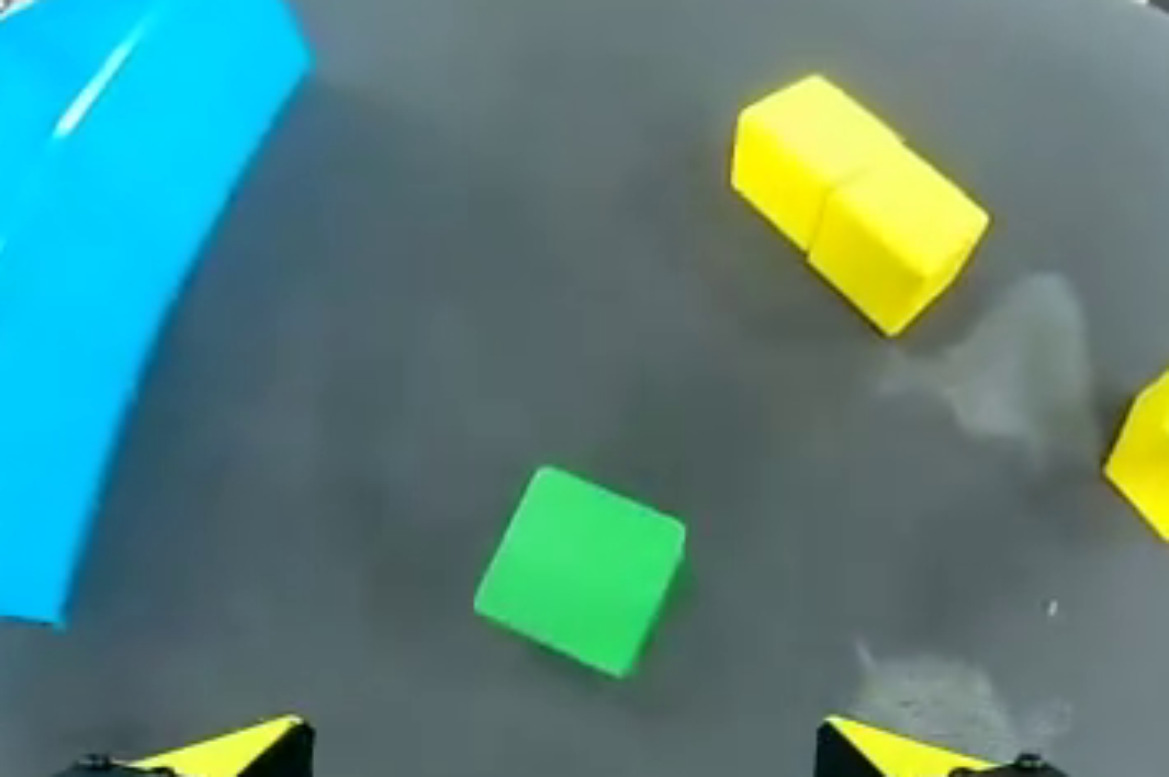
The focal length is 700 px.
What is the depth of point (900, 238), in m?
0.132
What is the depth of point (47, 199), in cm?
12.4
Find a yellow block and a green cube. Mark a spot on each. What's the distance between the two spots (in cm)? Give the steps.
Yellow block: at (805, 139), depth ~ 14.0 cm
Green cube: at (584, 561), depth ~ 12.1 cm
Offset in the image plane ~ 10.5 cm
Depth offset = 14.0 - 12.1 = 1.9 cm
Straight-line distance = sqrt(offset in the image plane**2 + depth offset**2) = sqrt(10.5**2 + 1.9**2) = 10.7 cm
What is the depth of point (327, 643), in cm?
14.9
